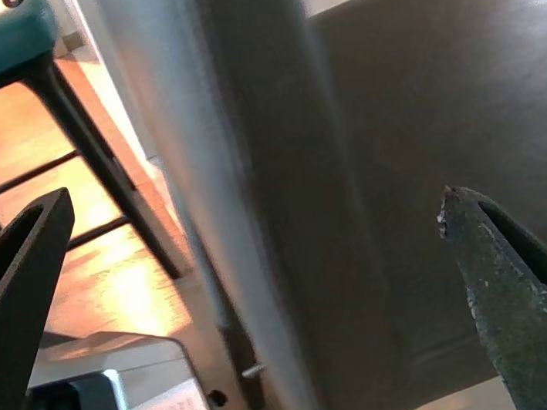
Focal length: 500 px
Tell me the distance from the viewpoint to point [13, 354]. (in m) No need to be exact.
Approximately 0.08 meters.
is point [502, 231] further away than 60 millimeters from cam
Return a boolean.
True
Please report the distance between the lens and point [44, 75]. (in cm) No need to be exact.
Approximately 77 centimeters.
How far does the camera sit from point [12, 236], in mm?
Approximately 97 millimeters.
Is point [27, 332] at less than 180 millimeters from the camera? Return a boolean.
True
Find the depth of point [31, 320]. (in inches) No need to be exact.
Approximately 4 inches.
